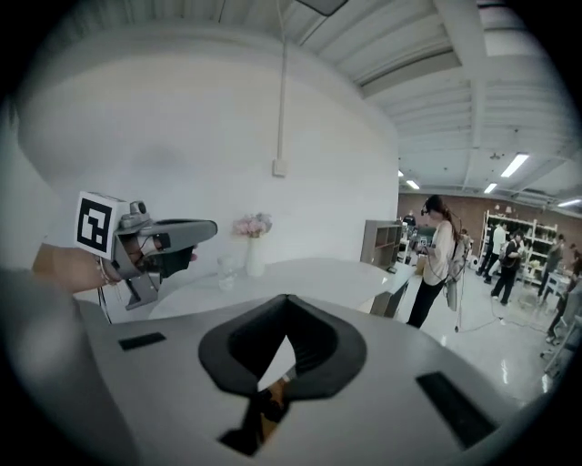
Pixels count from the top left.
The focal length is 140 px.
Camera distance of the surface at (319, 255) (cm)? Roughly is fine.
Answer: 106 cm
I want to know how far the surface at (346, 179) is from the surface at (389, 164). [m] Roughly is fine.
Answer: 1.04 m
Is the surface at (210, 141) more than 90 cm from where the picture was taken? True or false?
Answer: False
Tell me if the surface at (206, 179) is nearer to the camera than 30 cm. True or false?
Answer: False
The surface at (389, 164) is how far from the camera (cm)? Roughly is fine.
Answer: 149 cm
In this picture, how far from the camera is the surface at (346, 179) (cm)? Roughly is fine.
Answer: 108 cm
